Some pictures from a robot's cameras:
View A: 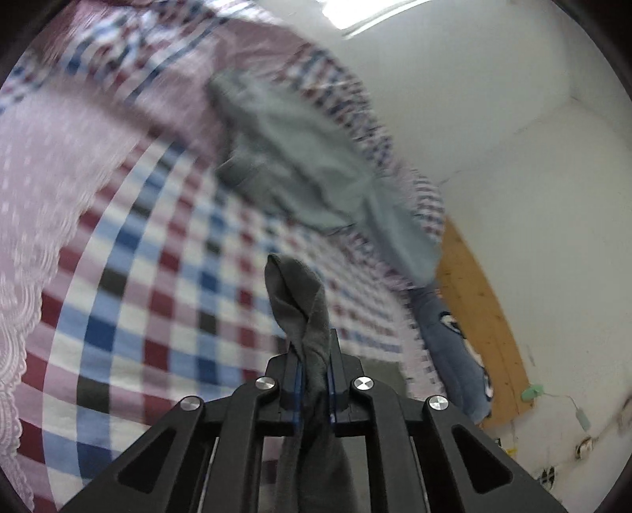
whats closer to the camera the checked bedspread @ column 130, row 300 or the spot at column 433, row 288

checked bedspread @ column 130, row 300

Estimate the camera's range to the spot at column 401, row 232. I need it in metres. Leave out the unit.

0.818

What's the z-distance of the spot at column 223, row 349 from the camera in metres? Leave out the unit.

0.215

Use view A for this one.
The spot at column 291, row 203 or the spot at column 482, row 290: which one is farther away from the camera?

spot at column 482, row 290

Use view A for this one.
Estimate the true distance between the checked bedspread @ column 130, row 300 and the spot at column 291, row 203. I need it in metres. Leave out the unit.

0.364

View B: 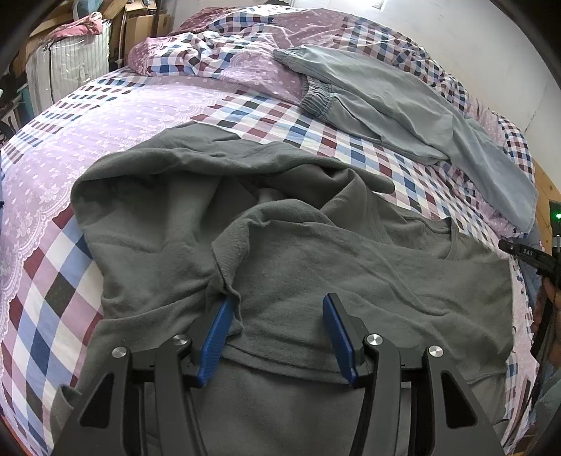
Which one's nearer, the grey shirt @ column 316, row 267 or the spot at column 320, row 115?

grey shirt @ column 316, row 267

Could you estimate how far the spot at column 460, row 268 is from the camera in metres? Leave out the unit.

0.186

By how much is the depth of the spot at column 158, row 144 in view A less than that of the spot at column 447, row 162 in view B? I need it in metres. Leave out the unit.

0.156

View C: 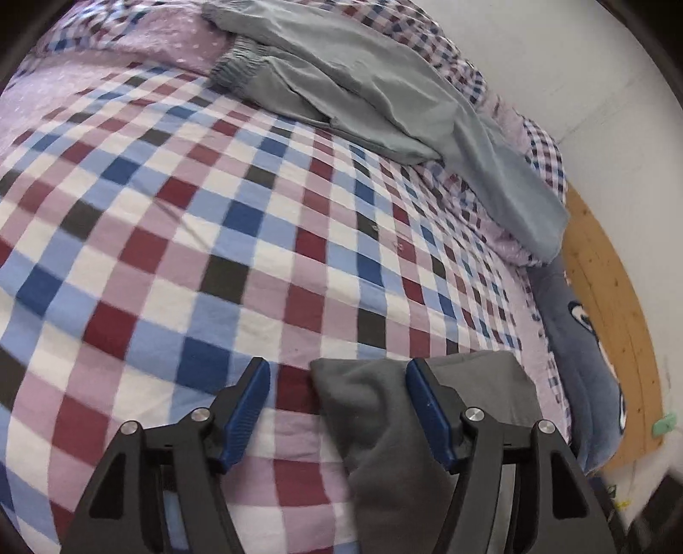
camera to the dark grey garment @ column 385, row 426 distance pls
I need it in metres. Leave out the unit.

0.105

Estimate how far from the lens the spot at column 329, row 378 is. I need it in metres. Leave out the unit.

0.127

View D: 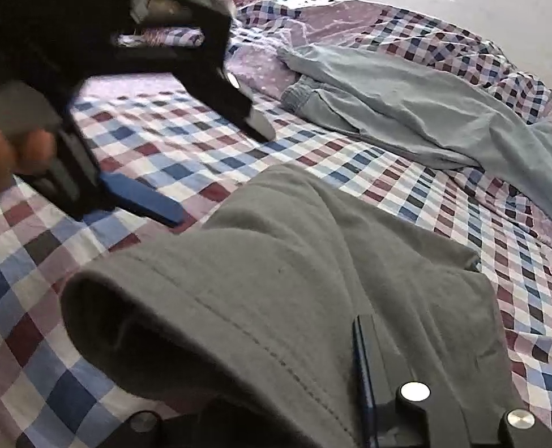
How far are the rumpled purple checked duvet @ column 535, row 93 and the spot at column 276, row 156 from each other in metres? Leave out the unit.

0.860

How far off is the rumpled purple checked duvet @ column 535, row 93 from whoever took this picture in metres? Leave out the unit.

0.755

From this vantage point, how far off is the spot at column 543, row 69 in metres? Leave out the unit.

0.933

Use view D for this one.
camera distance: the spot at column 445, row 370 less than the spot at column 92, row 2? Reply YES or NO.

NO.

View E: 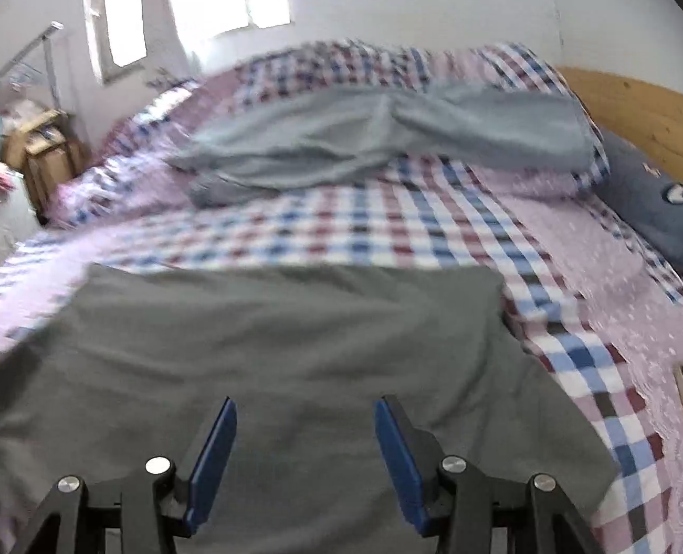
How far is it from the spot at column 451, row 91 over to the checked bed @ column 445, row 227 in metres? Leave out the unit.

0.485

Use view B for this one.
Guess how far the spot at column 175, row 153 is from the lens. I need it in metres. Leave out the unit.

0.134

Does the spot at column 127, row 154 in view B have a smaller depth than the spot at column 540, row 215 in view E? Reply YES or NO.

YES.

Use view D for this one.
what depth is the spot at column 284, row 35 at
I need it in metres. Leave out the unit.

0.846

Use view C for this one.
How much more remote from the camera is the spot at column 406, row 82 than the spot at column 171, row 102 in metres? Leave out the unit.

0.205

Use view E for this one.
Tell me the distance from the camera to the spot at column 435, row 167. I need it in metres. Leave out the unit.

0.633

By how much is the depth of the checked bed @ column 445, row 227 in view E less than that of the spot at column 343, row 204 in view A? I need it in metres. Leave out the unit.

0.198

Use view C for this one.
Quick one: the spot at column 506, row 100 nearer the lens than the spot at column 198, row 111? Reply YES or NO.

NO.

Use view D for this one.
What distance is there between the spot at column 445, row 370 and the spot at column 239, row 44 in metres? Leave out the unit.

0.800

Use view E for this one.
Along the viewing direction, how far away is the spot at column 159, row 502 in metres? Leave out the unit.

0.052

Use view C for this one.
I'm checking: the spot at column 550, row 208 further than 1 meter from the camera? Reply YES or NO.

NO.

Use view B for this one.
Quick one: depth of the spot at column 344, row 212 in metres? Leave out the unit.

0.179

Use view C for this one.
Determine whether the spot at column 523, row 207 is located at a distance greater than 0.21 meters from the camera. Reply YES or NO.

YES.

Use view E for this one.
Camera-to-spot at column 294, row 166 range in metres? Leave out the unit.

0.618

